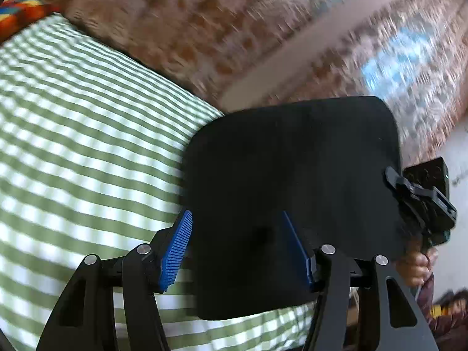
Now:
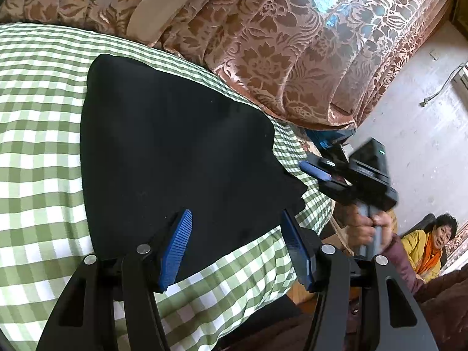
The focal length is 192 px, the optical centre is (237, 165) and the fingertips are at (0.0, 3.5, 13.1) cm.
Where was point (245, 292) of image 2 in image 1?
[271, 339]
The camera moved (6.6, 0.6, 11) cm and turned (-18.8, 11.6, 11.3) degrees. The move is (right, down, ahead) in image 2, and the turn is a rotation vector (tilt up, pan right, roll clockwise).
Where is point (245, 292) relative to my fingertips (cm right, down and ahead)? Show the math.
Same point in image 1: (271, 339)
Lens distortion: too large to triangulate
Depth by eye ≈ 18.7 cm
Right of the camera ≈ 1.0 cm
Down from the camera ≈ 14.8 cm
From the fingertips = (right, down, depth) - fingertips = (1.0, 14.8, 18.7) - (0.0, 3.5, 13.1) = (1.0, 11.3, 5.6) cm
Between the fingers? no
